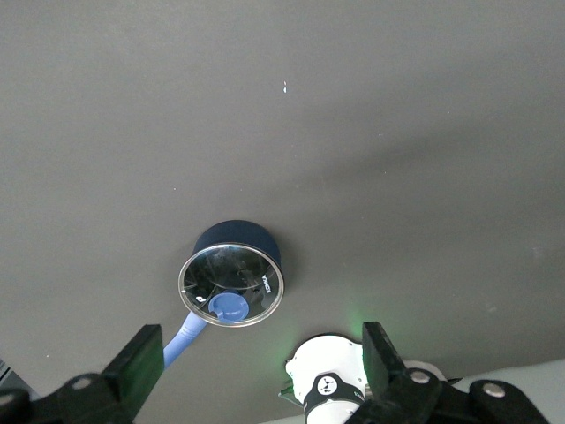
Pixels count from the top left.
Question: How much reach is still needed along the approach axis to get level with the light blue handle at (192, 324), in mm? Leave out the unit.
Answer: 363

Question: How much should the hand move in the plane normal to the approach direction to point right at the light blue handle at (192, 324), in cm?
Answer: left: 13.6, down: 14.2

